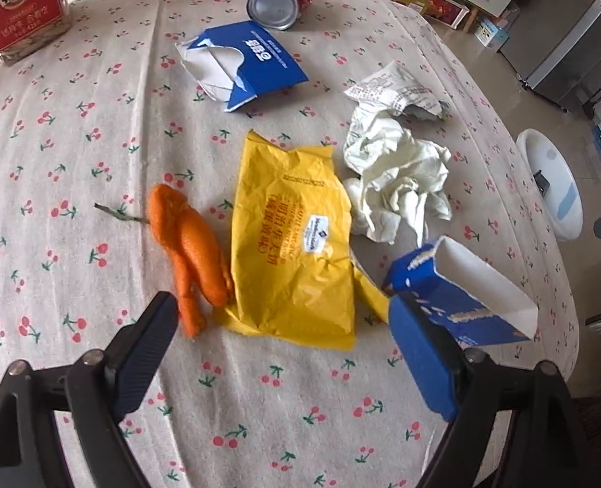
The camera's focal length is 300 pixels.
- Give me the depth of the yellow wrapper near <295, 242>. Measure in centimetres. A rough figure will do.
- It's roughly 16 cm from the lens.
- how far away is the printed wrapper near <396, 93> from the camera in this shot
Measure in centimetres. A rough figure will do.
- Estimated at 20 cm.
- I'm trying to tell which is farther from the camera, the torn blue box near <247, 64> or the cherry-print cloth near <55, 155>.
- The torn blue box.
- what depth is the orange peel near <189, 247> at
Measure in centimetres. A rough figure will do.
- The depth is 14 cm.
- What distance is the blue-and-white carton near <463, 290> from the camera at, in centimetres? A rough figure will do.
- Close to 12 cm.
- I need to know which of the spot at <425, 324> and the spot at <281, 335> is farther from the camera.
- It's the spot at <281, 335>.
